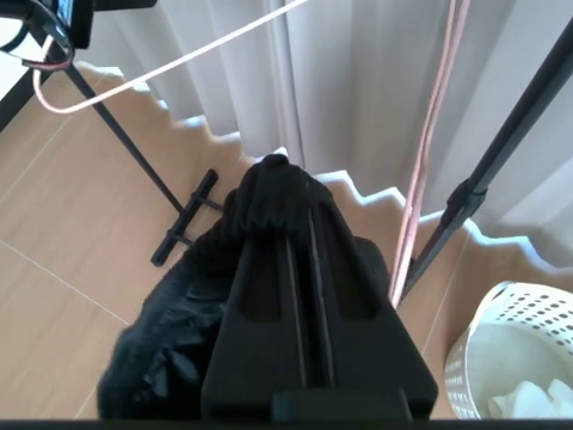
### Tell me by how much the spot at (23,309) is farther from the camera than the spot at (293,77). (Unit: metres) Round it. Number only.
0.3

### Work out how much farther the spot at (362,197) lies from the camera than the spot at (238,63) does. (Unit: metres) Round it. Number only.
0.3

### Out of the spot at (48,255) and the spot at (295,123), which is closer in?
spot at (295,123)

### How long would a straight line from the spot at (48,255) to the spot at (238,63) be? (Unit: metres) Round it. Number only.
1.0

